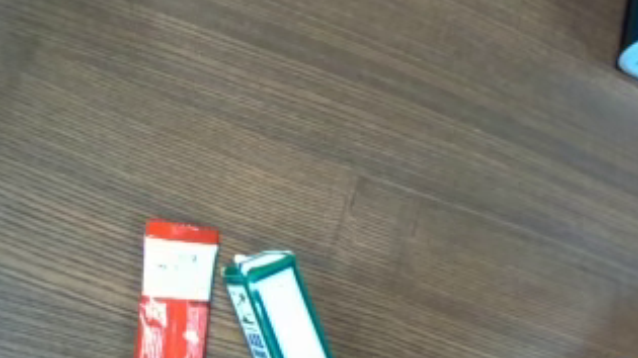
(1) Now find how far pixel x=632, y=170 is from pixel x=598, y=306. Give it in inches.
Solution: About 3.2 in apart.
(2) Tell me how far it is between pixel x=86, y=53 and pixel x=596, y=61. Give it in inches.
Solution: ~11.3 in
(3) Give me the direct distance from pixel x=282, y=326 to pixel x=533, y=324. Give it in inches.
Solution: approx 6.0 in
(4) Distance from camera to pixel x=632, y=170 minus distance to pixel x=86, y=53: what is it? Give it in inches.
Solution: Pixel x=632, y=170 is 4.2 in farther back.
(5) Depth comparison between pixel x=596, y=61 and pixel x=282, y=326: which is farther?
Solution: pixel x=596, y=61
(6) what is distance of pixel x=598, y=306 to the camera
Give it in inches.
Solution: The depth is 14.6 in.
